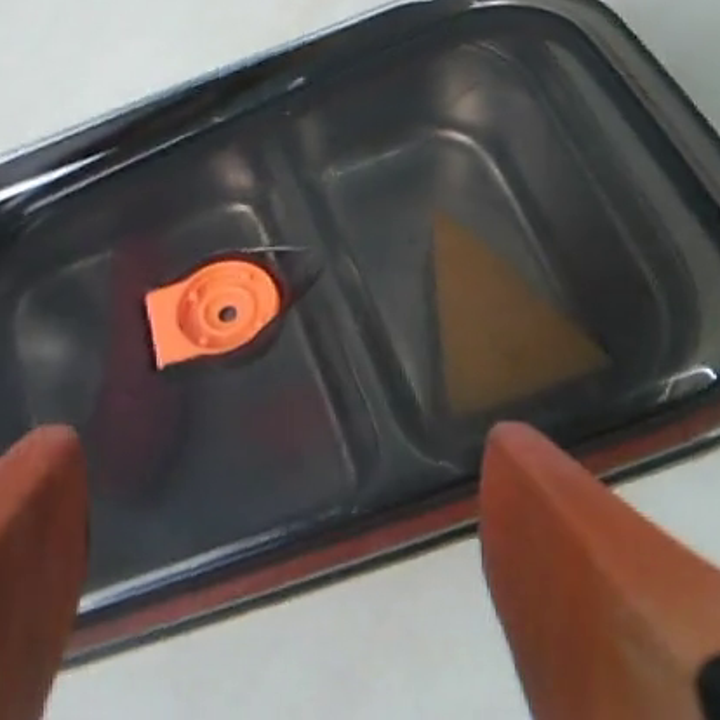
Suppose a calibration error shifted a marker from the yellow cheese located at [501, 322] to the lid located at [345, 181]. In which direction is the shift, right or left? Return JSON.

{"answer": "left"}

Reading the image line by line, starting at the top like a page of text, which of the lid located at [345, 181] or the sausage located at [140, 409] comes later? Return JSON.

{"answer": "the sausage"}

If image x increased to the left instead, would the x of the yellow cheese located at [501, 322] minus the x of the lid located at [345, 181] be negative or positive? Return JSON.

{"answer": "negative"}

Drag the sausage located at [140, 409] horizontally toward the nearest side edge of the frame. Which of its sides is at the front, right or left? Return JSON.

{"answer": "left"}

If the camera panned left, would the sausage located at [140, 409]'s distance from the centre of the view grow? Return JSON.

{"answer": "no"}

